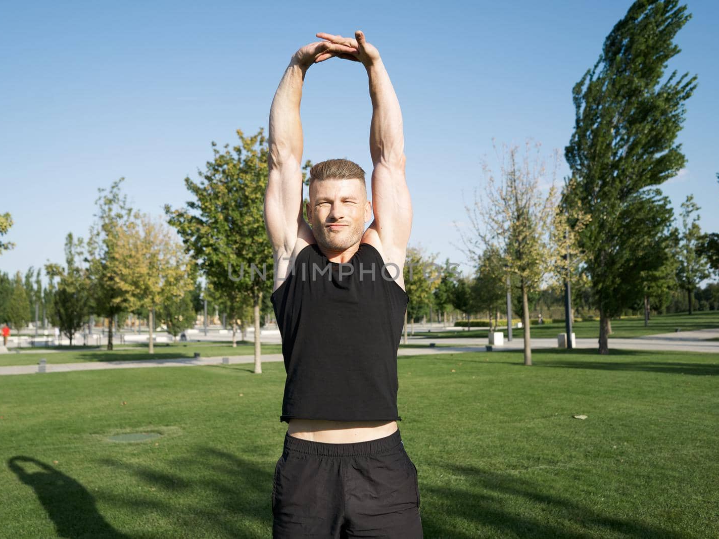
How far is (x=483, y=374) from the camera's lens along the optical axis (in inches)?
696

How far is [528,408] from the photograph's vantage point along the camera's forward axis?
1099 cm

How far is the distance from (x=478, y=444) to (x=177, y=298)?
91.3 feet

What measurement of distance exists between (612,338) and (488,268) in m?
19.1

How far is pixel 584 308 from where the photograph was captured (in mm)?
79408

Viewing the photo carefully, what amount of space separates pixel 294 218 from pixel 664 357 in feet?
75.5

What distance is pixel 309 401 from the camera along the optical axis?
2.38m

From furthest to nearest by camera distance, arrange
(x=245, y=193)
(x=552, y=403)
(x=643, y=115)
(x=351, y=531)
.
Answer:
(x=643, y=115)
(x=245, y=193)
(x=552, y=403)
(x=351, y=531)

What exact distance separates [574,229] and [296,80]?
24.0 m

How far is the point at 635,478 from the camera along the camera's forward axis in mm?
6301

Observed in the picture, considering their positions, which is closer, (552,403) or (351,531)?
(351,531)

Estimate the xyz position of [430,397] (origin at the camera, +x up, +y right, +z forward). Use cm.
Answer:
(-287, 158, 1283)

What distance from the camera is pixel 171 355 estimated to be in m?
28.7

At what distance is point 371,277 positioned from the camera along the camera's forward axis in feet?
8.29

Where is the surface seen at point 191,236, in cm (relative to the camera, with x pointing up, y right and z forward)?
(117, -590, 1974)

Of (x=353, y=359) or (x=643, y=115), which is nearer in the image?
(x=353, y=359)

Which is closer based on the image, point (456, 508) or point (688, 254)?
point (456, 508)

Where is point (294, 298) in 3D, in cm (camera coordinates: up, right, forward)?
(-13, -29, 249)

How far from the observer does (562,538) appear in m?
4.68

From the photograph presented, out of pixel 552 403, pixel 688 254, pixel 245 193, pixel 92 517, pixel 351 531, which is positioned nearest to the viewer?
pixel 351 531

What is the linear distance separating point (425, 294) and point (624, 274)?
1336cm

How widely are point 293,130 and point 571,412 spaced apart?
931cm

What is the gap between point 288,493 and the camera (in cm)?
230
